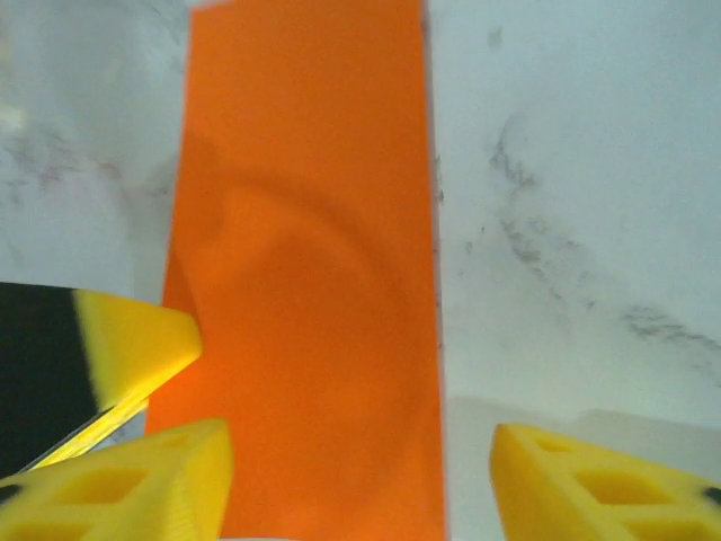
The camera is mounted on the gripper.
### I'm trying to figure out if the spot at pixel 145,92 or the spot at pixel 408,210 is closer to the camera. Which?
Pretty sure it's the spot at pixel 408,210.

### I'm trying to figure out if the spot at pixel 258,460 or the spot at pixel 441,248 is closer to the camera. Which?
Pretty sure it's the spot at pixel 441,248.

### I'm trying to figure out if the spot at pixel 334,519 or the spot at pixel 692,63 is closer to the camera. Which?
Pretty sure it's the spot at pixel 692,63.

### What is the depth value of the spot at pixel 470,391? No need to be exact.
It's roughly 12 centimeters from the lens.

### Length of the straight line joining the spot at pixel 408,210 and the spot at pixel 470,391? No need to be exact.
Best guess: 5 centimeters.

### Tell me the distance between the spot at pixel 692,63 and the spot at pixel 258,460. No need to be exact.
Around 16 centimeters.

